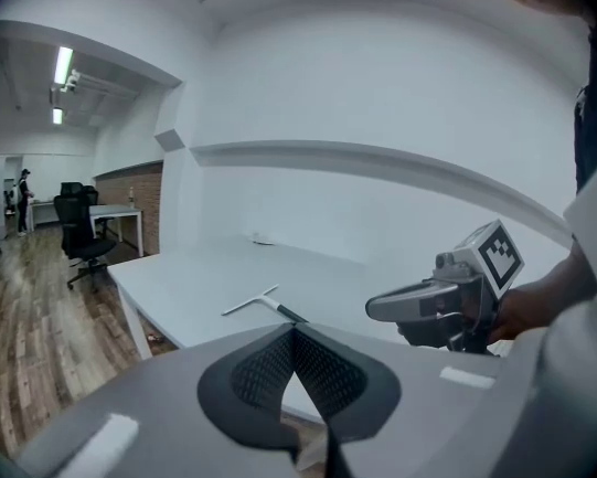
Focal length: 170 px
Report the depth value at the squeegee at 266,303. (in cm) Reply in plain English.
The range from the camera to the squeegee at 266,303 is 50.0 centimetres.
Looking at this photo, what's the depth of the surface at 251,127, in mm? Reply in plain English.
The surface at 251,127 appears at a camera distance of 1096 millimetres.
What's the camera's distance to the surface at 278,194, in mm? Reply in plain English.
Measured from the camera, the surface at 278,194 is 1254 millimetres away.
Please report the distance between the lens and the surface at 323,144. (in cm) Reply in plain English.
The surface at 323,144 sits 100.1 centimetres from the camera.
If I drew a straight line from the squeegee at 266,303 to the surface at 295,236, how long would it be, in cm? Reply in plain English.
From the squeegee at 266,303 to the surface at 295,236 it is 79.0 centimetres.
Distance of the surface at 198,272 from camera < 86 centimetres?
yes
